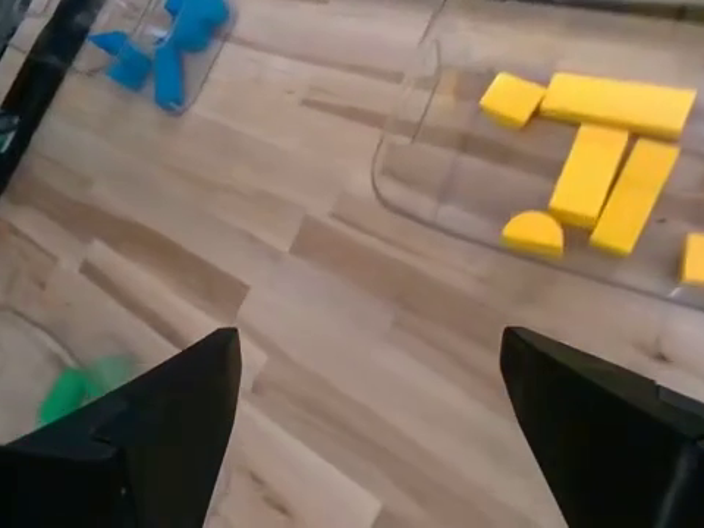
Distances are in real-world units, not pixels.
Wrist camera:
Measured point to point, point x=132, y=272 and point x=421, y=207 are 31.8 cm apart.
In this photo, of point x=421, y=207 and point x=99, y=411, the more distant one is point x=421, y=207.
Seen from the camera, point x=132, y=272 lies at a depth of 50.4 cm.
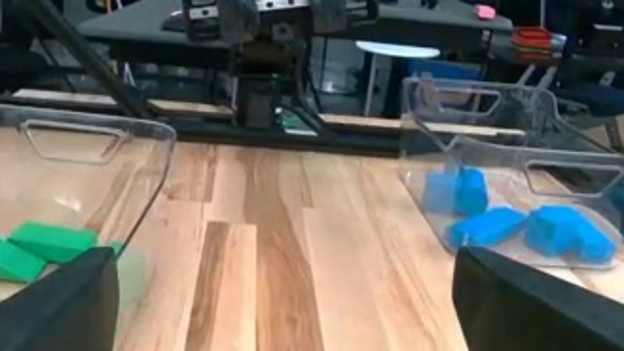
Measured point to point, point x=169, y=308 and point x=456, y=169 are 28.9 cm apart.
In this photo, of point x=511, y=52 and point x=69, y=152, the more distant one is point x=511, y=52.
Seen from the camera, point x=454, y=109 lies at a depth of 75.1 cm.
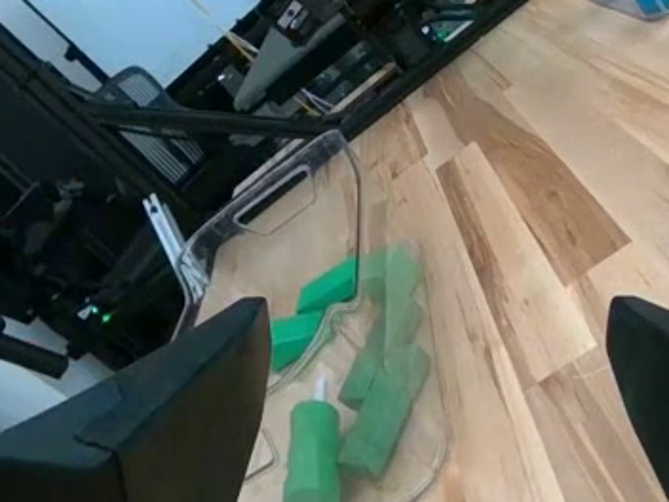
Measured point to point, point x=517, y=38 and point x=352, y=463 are 47.7 cm apart.
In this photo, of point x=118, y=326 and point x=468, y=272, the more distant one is point x=118, y=326.
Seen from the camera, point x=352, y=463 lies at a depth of 33.9 cm.
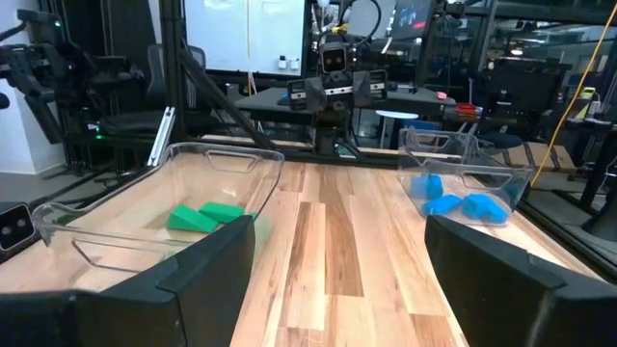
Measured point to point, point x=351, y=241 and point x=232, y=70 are 314.2 cm apart.
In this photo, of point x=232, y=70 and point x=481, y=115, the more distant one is point x=232, y=70.
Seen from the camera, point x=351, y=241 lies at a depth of 44.8 cm.
